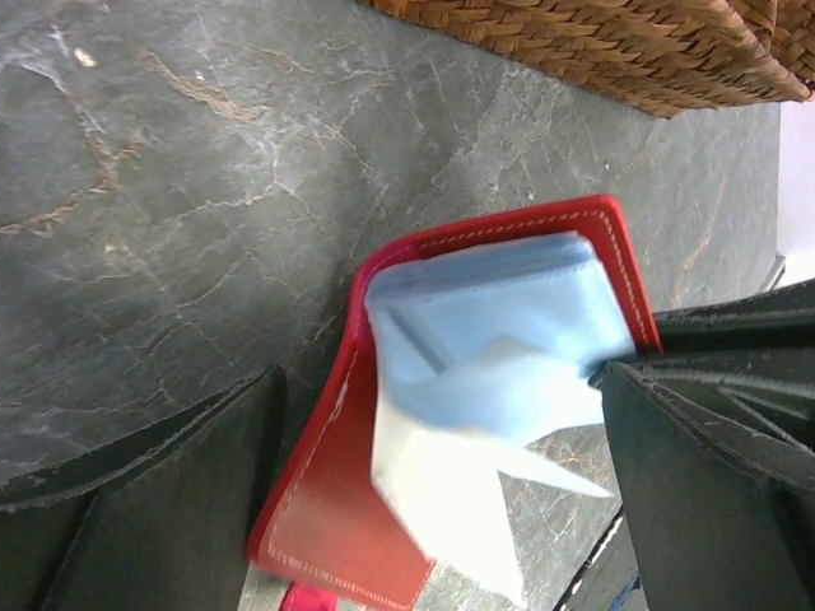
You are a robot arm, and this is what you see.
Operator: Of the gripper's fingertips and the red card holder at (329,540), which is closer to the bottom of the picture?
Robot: The red card holder at (329,540).
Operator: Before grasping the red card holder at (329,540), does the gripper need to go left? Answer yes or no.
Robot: Yes.
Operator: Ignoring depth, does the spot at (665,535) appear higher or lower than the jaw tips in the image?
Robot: Lower.
